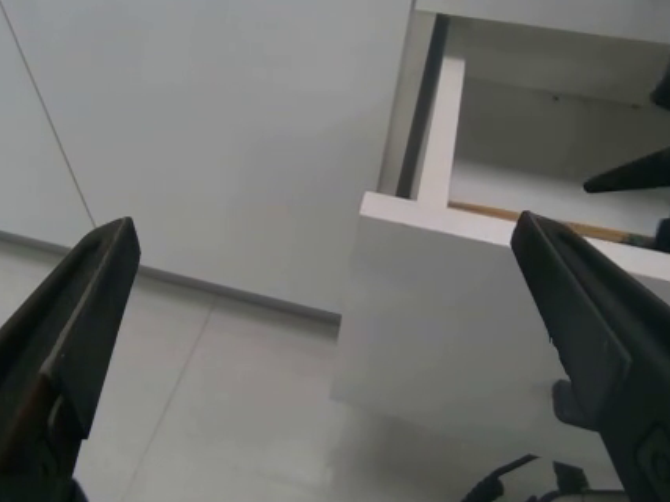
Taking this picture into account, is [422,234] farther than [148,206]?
No

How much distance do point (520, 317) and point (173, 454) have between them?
0.515 meters

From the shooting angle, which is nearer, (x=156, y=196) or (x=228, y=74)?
(x=228, y=74)

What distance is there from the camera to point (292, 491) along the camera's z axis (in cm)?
61.2

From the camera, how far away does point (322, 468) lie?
2.073 feet

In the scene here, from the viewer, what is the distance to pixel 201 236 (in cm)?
61.3

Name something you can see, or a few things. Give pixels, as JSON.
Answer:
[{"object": "chopsticks", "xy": [586, 228]}]

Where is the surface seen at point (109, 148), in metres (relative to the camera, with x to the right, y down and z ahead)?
(-0.245, -0.112, 0.532)

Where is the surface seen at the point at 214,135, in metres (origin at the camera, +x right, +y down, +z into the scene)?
(-0.118, -0.112, 0.486)

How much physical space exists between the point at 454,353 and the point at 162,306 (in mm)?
557

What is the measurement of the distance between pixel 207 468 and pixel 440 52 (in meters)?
0.536

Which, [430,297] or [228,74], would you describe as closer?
[430,297]

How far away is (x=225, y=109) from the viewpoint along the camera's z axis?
1.508 ft

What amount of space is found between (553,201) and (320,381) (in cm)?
37.9

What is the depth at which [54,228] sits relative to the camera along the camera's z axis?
680mm

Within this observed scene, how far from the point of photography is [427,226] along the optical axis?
24.5 centimetres

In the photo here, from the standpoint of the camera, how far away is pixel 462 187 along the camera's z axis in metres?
0.513

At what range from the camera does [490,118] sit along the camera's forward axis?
1.900 ft
